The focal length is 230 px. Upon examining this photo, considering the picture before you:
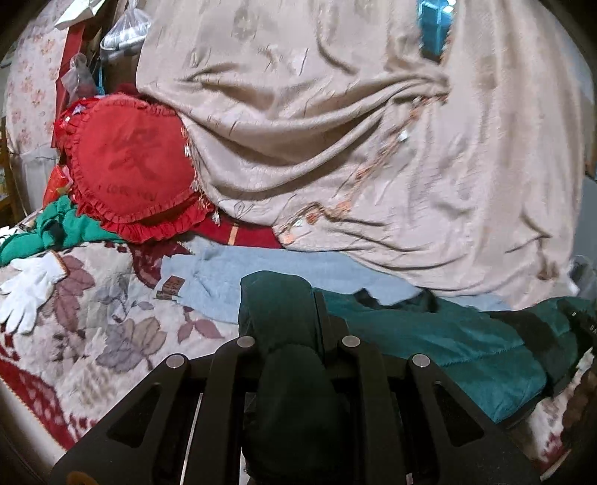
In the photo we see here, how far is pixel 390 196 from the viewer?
466 mm

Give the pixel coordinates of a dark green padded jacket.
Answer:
(466, 358)

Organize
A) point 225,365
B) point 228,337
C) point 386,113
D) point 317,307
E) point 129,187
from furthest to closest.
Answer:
point 386,113 > point 129,187 > point 228,337 > point 317,307 > point 225,365

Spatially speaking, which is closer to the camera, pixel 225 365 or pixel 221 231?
pixel 225 365

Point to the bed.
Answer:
(93,336)

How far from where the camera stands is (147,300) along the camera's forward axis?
0.342 metres

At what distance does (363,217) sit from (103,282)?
504mm

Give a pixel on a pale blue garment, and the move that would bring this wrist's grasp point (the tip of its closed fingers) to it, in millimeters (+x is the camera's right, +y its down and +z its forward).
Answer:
[231, 276], offset (-110, 19, 253)

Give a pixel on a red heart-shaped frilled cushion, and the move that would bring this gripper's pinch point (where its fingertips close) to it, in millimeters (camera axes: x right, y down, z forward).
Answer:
(134, 172), offset (-322, -181, 230)

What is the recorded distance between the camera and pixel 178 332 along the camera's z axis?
0.981 feet

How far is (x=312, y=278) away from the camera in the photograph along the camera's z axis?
42.7 cm

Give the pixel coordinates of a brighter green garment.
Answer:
(56, 228)

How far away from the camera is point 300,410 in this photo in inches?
2.41

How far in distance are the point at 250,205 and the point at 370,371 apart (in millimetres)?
444

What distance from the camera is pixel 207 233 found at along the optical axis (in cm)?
47.8

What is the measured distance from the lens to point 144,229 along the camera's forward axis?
0.397 meters

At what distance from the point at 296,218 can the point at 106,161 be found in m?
0.418

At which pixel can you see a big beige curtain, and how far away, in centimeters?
(336,149), 42.8 centimeters

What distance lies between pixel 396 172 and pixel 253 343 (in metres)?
0.499

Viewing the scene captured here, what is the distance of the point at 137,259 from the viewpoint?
0.371 m

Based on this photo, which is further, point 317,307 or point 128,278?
point 128,278

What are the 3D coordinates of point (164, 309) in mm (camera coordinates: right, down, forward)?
(-223, 109, 334)

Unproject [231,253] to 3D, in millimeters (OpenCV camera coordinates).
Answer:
(-123, 15, 429)
